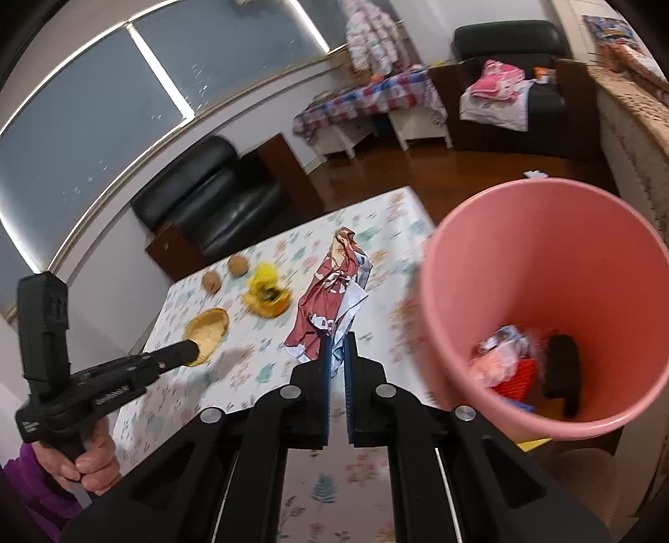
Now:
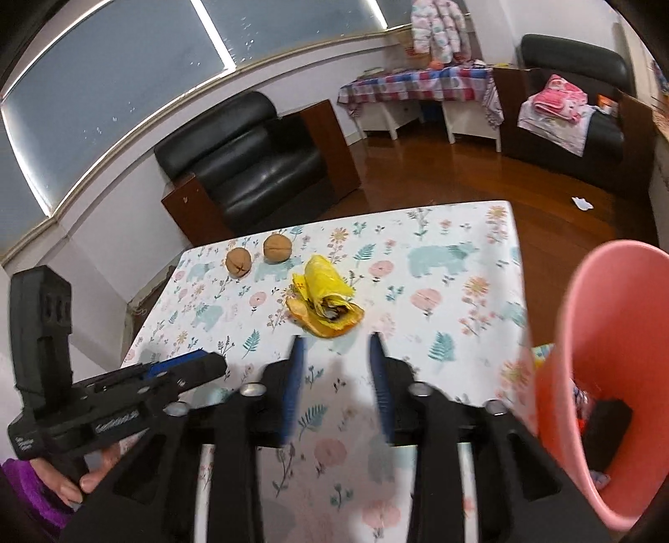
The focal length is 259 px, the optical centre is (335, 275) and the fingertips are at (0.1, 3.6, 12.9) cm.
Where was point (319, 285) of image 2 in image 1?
[256, 277]
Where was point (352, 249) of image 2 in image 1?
[290, 254]
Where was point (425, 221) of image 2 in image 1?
[341, 220]
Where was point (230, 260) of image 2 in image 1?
[204, 282]
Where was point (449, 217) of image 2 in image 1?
[359, 212]
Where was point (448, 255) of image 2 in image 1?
[357, 240]
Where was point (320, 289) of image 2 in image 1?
[256, 280]
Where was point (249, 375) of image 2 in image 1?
[223, 358]
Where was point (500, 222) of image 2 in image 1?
[399, 204]
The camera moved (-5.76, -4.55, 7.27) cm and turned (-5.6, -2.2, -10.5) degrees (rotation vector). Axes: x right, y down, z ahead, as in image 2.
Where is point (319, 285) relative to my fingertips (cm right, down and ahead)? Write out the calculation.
Match in image 1: (256, 277)
Lens distortion: small
Corrected for the turn = (256, 277) rotated by (5.6, 2.2, 10.5) degrees = (269, 238)
Parallax in x = 269 - 319 = -50 px
Pixels from centre = 269 - 335 = -66 px
Depth = (focal length * move right - pixels from centre * move ahead) / parallax = (259 * (-5.76) - (-66) * 7.27) / (-50) = (-1491.84 - (-479.82)) / (-50) = -1012.02 / (-50) = 20.2 cm
Right of the camera = (x - centre x) * depth / focal length = (319 - 335) * 20.2 / 259 = -1.2 cm
Down from the camera = (y - centre y) * depth / focal length = (285 - 275) * 20.2 / 259 = 0.8 cm
Offset = (right, down, depth) - fingertips = (-1.2, 0.8, 20.2) - (0.1, 3.6, 12.9) = (-1.3, -2.8, 7.3) cm
Would the fingertips close on that exact spot? no
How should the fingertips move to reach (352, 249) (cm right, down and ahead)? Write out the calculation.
Match in image 1: (290, 254)
Lens distortion: small
Corrected for the turn = (290, 254) rotated by (5.6, 2.2, 10.5) degrees = (307, 222)
Parallax in x = 307 - 352 = -45 px
Pixels from centre = 307 - 335 = -28 px
Depth = (focal length * move right - pixels from centre * move ahead) / parallax = (259 * (-5.76) - (-28) * 7.27) / (-45) = (-1491.84 - (-203.56)) / (-45) = -1288.28 / (-45) = 28.6 cm
Right of the camera = (x - centre x) * depth / focal length = (352 - 335) * 28.6 / 259 = 1.9 cm
Down from the camera = (y - centre y) * depth / focal length = (249 - 275) * 28.6 / 259 = -2.9 cm
Offset = (right, down, depth) - fingertips = (1.9, -2.9, 28.6) - (0.1, 3.6, 12.9) = (1.8, -6.5, 15.7) cm
Would the fingertips close on that exact spot? no
